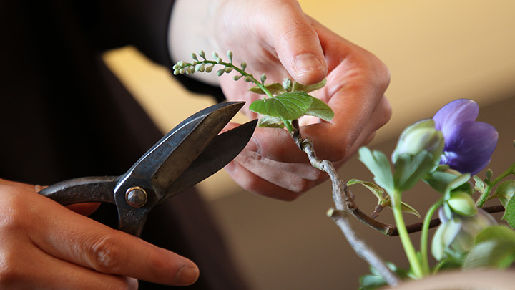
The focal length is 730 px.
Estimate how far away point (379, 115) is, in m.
0.485
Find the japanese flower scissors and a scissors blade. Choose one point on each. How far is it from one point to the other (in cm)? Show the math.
Japanese flower scissors: pixel (164, 166), depth ≈ 36.4 cm
Scissors blade: pixel (178, 149), depth ≈ 35.5 cm
Offset across the image ≈ 1.2 cm
Depth offset = 36.4 − 35.5 = 0.9 cm
Distance = √(offset across the image² + depth offset²) = √(1.2² + 0.9²) = 1.5 cm
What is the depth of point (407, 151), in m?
0.279
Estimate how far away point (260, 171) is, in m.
0.471
